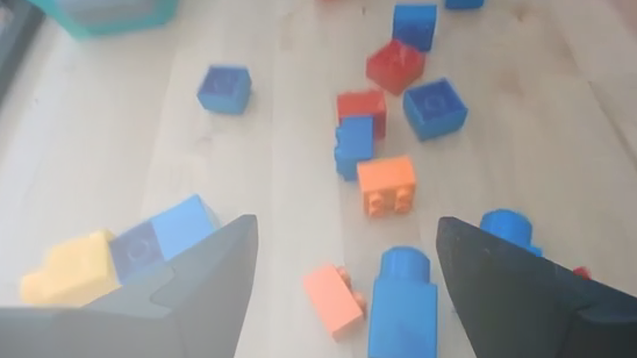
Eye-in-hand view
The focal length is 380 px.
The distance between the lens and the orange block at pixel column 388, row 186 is 21.7 centimetres.
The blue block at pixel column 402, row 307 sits 18.4 centimetres from the camera.
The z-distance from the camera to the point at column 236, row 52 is 33.2 centimetres.
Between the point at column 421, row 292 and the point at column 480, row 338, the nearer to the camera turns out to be the point at column 480, row 338.
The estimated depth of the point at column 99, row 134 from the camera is 30.6 centimetres.
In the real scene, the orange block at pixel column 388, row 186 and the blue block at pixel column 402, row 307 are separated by 6.7 centimetres, point to point.
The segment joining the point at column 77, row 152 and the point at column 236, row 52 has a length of 15.5 centimetres.
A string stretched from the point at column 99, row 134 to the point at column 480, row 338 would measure 31.7 centimetres.
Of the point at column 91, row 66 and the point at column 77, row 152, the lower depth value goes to the point at column 77, row 152.
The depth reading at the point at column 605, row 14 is 30.1 centimetres.
